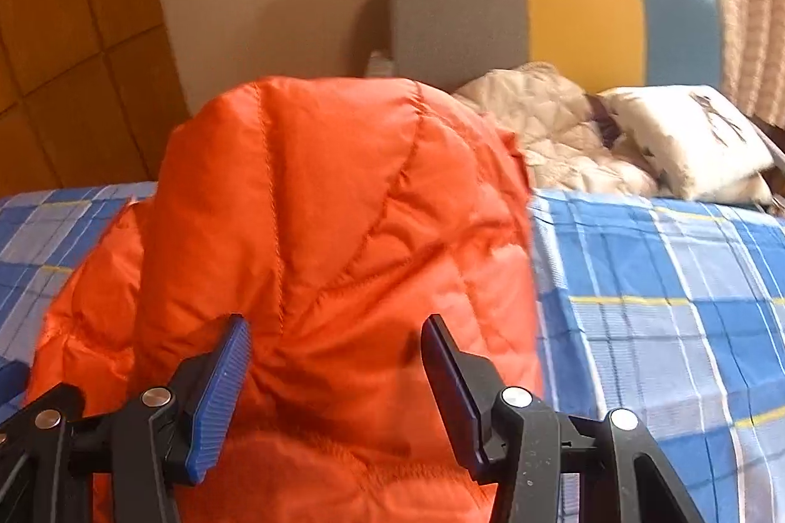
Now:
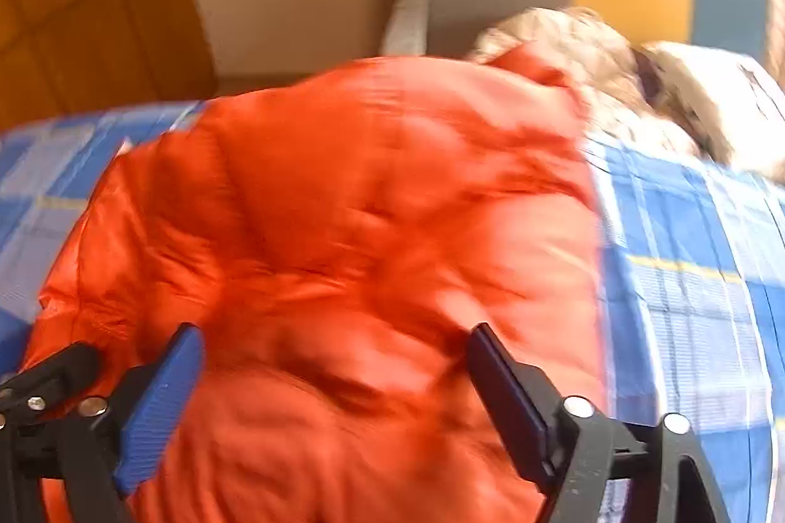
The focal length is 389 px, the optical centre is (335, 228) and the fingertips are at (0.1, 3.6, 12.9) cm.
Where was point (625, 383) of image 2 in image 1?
[568, 405]
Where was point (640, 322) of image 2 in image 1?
[582, 353]
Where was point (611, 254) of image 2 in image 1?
[554, 297]
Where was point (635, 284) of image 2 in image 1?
[577, 320]
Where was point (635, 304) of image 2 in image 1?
[577, 338]
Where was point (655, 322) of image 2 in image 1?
[598, 351]
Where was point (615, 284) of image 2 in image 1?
[557, 323]
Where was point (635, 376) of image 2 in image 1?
[578, 399]
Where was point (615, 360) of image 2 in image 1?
[557, 387]
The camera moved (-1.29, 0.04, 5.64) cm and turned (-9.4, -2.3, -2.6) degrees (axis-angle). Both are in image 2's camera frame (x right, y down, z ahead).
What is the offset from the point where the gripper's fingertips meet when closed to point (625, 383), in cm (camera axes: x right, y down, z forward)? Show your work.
Match in image 1: (568, 405)
Lens distortion: too large to triangulate
Estimated depth ≈ 19.1 cm
Right of the camera ≈ 19.6 cm
Down from the camera ≈ 10.5 cm
From the fingertips = (right, down, depth) - fingertips = (19.6, 10.5, 19.1) - (0.1, 3.6, 12.9) = (19.5, 6.9, 6.2) cm
Would the fingertips close on that exact spot? no
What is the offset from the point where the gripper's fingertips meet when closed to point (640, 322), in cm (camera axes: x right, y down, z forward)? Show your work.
Match in image 1: (582, 353)
Lens distortion: too large to triangulate
Estimated depth ≈ 21.7 cm
Right of the camera ≈ 22.8 cm
Down from the camera ≈ 7.0 cm
From the fingertips = (right, down, depth) - fingertips = (22.8, 7.0, 21.7) - (0.1, 3.6, 12.9) = (22.7, 3.4, 8.8) cm
Would the fingertips close on that exact spot? no
